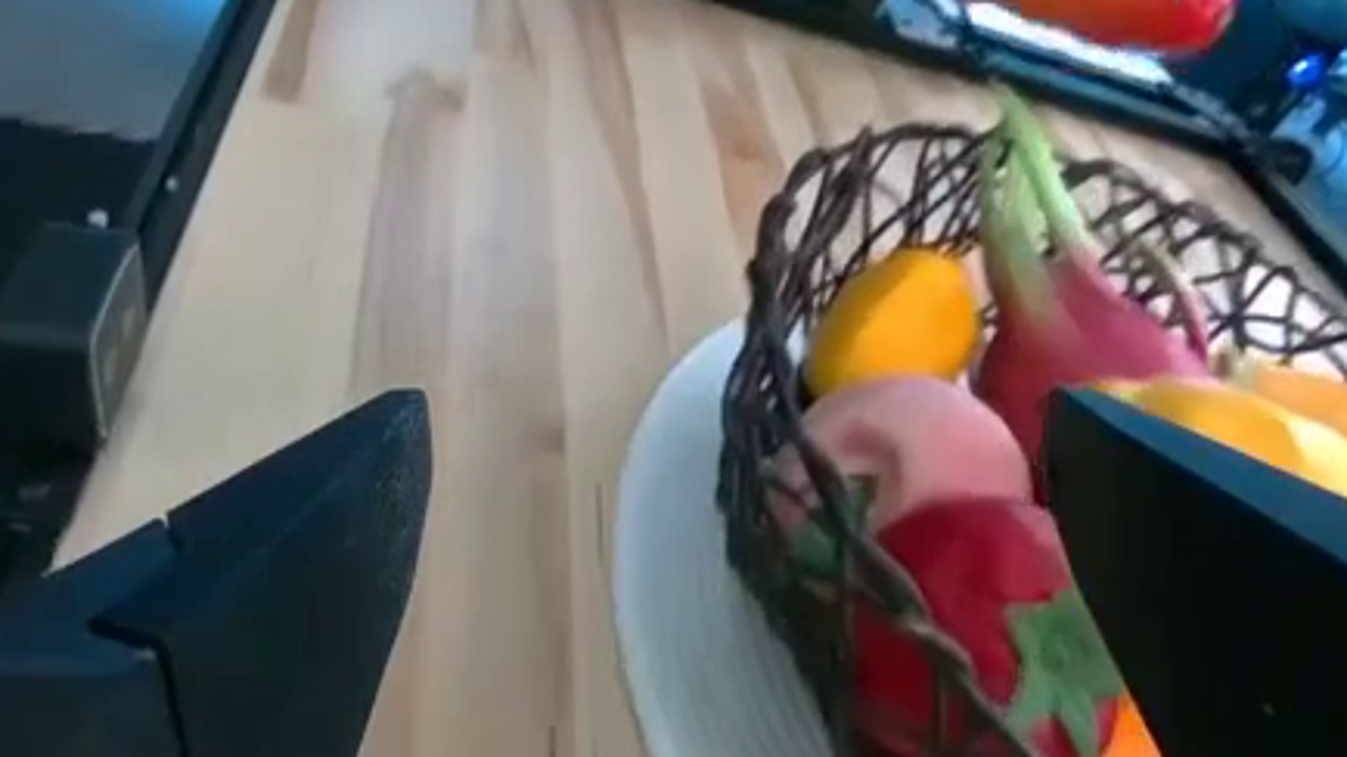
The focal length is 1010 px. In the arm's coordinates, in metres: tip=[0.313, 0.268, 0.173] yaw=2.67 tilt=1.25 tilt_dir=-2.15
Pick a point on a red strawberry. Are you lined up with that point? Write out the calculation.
Red strawberry: at (979, 556)
Spot straight below the gripper: below the image
Error right in the image: about 0.097 m
Error up in the image: about 0.070 m
Image right, in the arm's axes = (cos(yaw), sin(yaw)) = (cos(2.67), sin(2.67)) = (-0.891, 0.454)
Image up, in the arm's axes = (-sin(yaw), cos(yaw)) = (-0.454, -0.891)
Move = error right * image right + error up * image up = 0.097 * (-0.891, 0.454) + 0.070 * (-0.454, -0.891) = (-0.118, -0.018) m
Target = tip + move = (0.313, 0.268) + (-0.118, -0.018) = (0.195, 0.250) m
Length of the move = sqrt((-0.118)^2 + (-0.018)^2) = 0.119 m
Lined up (within 0.02 m)? 0.119 >= 0.02, so no
